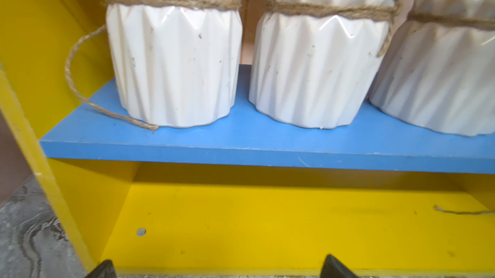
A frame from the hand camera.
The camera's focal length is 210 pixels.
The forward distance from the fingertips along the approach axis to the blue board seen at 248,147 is 4.9 centimeters.
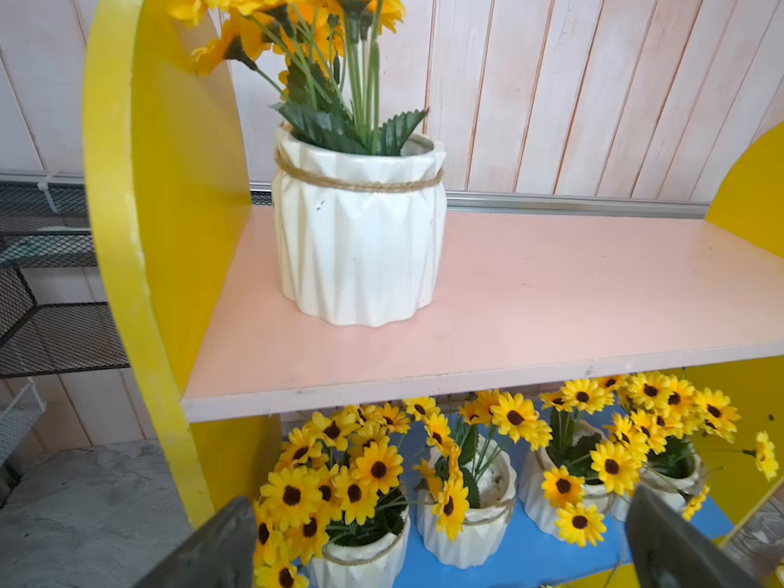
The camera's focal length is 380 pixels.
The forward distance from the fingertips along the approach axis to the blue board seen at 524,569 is 14.6 centimeters.
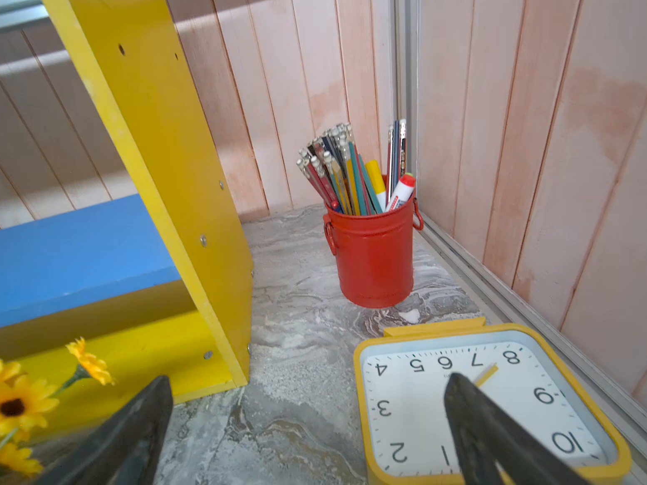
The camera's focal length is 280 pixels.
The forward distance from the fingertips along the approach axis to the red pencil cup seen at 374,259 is 18.9 centimeters.
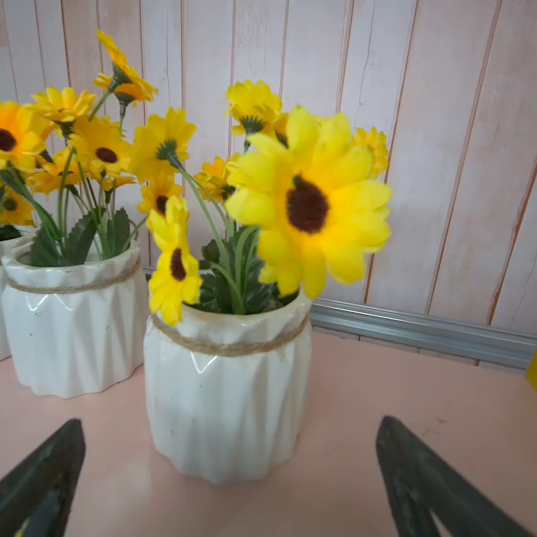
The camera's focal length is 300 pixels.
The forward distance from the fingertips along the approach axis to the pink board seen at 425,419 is 7.3 centimeters.
